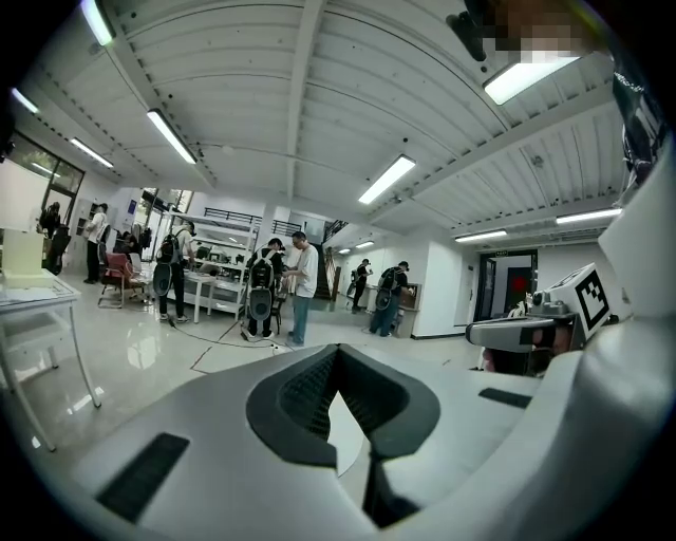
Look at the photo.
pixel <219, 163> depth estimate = 2.4 m
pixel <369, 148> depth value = 1.8 m
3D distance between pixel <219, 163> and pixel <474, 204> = 5.0 m
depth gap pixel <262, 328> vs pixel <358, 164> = 0.4 m
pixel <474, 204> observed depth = 2.3 m
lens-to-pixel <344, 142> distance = 1.8 m
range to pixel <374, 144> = 1.7 m
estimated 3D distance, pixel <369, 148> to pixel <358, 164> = 0.4 m
